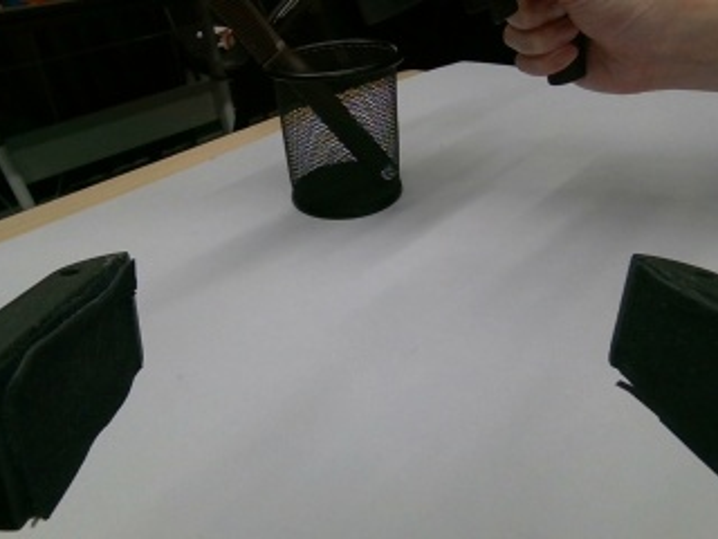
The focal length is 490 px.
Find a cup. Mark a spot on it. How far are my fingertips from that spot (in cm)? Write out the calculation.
Where the fingertips would meet: at (384, 278), depth ≈ 11.2 cm
Cup: at (346, 187), depth ≈ 33.4 cm
Ahead = object depth − fingertip depth = 33.4 − 11.2 = 22.2 cm
Right of the fingertips ≈ -0.6 cm
Down from the fingertips ≈ -5.8 cm
Total distance = √(ahead² + right² + down²) = √(22.2² + (-0.6)² + (-5.8)²) = 23.0 cm
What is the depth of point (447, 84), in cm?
59.2
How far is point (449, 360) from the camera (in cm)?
22.7
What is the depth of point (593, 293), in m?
0.256
